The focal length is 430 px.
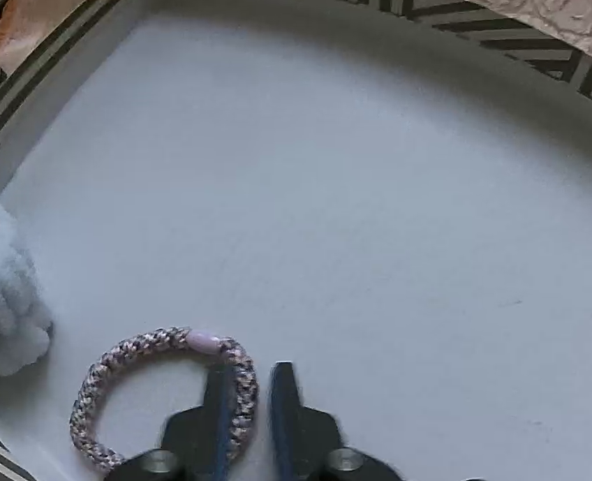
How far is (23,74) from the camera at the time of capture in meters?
0.158

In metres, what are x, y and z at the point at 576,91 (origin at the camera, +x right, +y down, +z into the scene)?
(0.115, -0.061, 0.140)

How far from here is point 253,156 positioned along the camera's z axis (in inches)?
6.28

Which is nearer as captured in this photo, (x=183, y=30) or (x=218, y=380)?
(x=218, y=380)

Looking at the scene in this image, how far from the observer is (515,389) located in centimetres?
11.7

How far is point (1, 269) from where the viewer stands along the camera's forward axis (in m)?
0.111

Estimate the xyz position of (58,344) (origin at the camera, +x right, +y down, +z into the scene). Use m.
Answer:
(-0.086, 0.038, 0.136)

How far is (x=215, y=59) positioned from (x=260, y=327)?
124 millimetres

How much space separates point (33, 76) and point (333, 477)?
0.655 feet

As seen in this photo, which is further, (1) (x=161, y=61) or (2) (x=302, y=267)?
(1) (x=161, y=61)

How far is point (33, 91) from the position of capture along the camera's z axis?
16.7 cm

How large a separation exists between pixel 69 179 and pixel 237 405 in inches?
4.74

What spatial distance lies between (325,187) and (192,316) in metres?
0.064

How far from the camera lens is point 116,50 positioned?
0.650 ft

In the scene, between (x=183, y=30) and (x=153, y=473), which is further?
(x=183, y=30)

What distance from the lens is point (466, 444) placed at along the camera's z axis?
11.2cm

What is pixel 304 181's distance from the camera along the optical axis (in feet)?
0.501

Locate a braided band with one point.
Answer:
[168,387]
